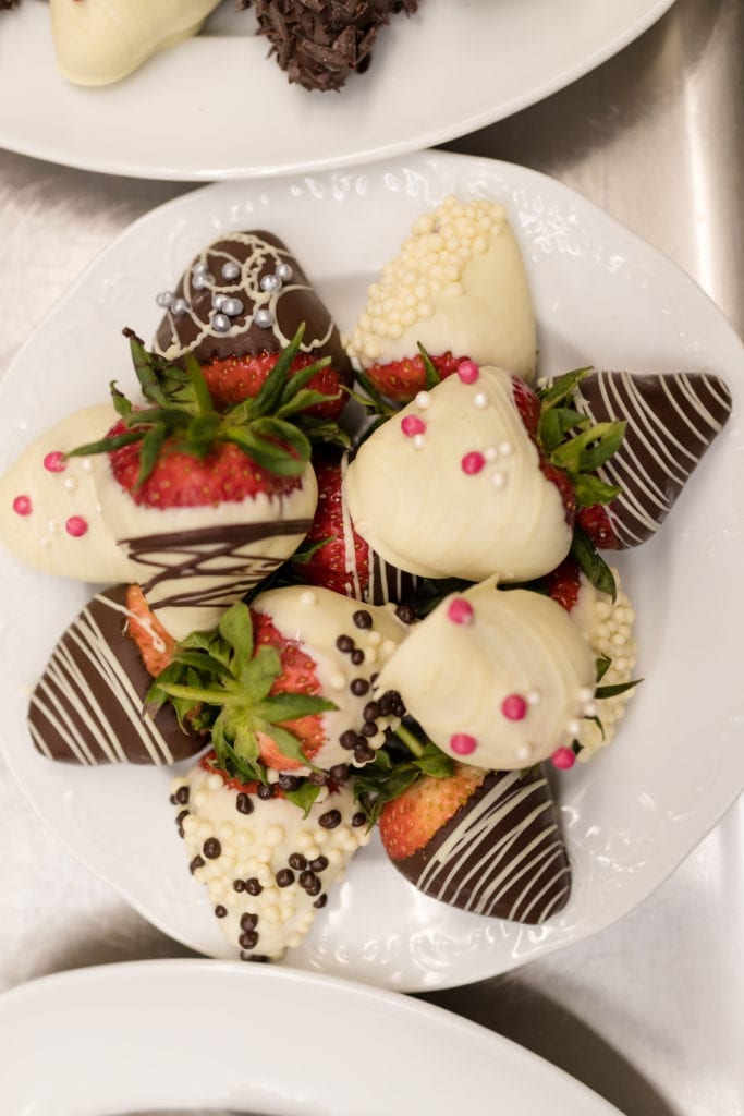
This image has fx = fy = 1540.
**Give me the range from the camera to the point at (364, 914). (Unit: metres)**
approx. 0.394 metres

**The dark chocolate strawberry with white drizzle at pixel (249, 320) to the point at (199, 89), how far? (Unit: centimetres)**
approx. 7.5 centimetres

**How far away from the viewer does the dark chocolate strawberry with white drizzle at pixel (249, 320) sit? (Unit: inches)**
approx. 14.3 inches

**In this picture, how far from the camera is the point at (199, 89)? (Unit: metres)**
approx. 0.399 metres

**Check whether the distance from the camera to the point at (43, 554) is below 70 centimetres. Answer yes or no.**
yes

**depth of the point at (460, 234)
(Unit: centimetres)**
approx. 37.0 centimetres

